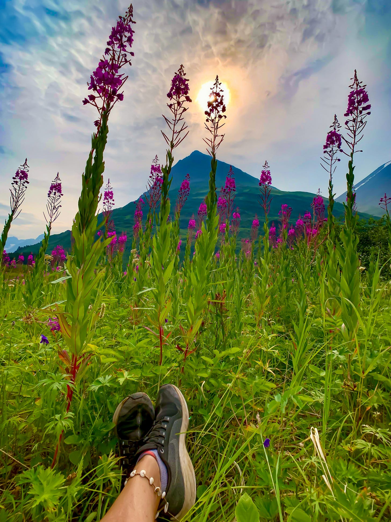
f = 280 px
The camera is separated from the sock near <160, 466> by 0.51m.
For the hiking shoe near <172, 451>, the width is 0.10m.
